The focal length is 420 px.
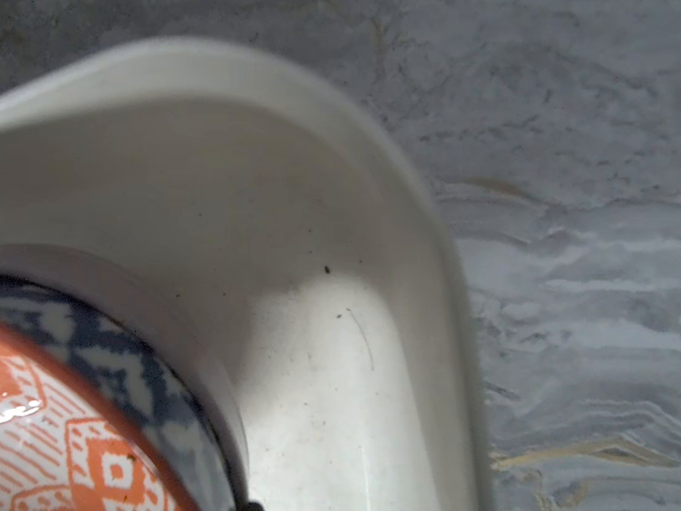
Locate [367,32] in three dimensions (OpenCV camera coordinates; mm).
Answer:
(6, -63, 139)

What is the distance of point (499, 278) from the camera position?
143 mm

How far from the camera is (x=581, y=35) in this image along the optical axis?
13.8 cm

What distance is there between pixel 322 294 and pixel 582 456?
9.0cm

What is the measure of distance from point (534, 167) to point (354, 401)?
8.5 cm

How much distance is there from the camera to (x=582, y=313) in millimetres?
143

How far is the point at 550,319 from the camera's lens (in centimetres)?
14.4

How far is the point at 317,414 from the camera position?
0.147 metres

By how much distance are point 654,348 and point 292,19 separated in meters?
0.138

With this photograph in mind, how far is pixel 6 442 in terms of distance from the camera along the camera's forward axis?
3.86 inches

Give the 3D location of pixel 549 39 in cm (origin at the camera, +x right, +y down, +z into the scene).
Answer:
(5.4, -5.4, 13.8)

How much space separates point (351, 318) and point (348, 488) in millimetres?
57

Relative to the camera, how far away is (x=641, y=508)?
0.147 m

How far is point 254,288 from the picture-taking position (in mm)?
144

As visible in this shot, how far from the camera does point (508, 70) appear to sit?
0.139 meters

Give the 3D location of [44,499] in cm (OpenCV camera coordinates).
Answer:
(-8.5, 6.6, 10.0)

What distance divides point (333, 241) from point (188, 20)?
8.6 centimetres
